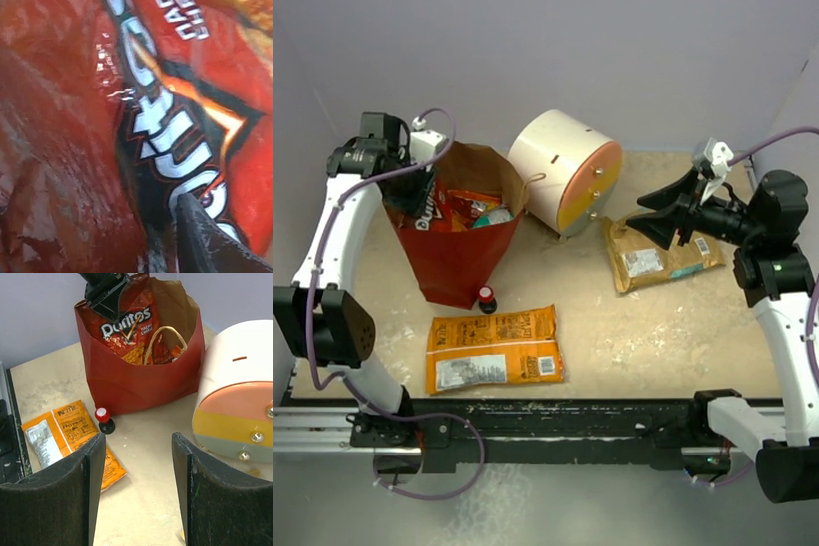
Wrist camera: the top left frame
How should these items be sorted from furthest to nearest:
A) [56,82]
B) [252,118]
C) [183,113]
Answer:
[252,118] > [183,113] > [56,82]

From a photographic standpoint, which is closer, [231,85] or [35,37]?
[35,37]

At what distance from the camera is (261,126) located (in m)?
0.174

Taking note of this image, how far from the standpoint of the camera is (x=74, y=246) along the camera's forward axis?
99 mm

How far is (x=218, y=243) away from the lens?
0.317 ft

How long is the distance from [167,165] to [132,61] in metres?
0.036

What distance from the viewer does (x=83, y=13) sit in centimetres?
12.7

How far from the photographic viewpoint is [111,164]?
120 millimetres

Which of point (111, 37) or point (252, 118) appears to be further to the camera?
point (252, 118)

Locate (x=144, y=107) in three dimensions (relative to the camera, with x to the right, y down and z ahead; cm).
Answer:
(0.3, -0.9, 13.5)

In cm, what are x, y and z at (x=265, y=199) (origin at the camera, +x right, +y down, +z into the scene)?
(5.4, 2.6, 17.6)

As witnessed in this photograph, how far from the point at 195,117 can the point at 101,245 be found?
6.3 cm

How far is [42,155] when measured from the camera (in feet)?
0.327

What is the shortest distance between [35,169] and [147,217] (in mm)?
47

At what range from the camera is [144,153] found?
0.442 feet

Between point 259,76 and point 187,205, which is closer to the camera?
point 187,205

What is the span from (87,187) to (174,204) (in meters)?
0.043

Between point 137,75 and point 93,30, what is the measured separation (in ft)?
0.064

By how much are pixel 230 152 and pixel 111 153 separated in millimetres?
59

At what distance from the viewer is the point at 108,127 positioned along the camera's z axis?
12.5 cm

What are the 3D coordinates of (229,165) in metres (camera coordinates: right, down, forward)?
(0.036, 0.011, 0.163)

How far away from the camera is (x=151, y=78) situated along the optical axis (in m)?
0.139

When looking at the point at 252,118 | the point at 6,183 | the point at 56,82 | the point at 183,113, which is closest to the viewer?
the point at 6,183
